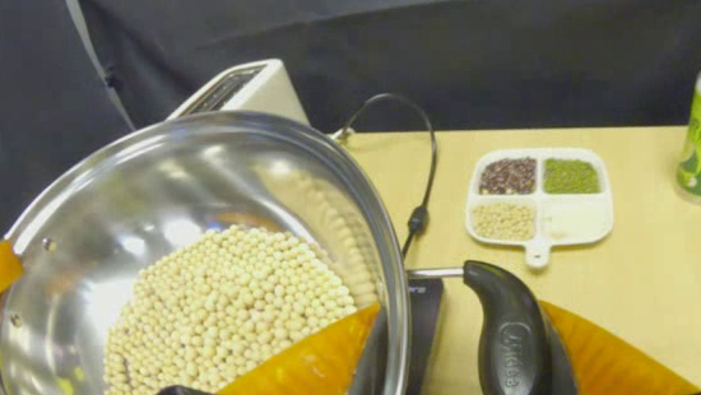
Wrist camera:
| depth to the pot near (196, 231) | 0.275 m |
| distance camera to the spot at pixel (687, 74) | 0.451 m |
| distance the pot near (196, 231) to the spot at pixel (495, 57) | 0.516 m |
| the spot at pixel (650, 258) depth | 0.313 m |
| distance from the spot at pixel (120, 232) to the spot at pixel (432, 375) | 0.273 m |
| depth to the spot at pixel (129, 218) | 0.270 m |
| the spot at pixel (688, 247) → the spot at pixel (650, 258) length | 0.046 m |
